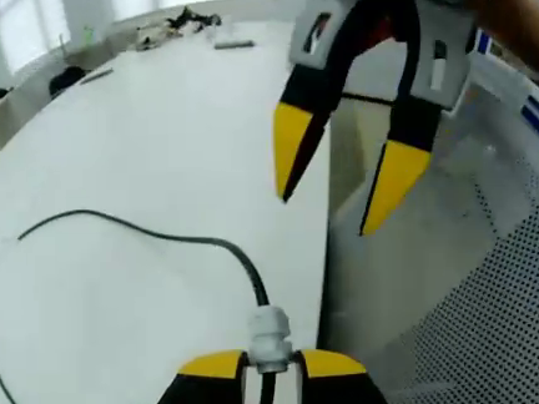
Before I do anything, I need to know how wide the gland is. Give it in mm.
Something like 17mm.
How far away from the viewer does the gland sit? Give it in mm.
Estimated at 110mm.
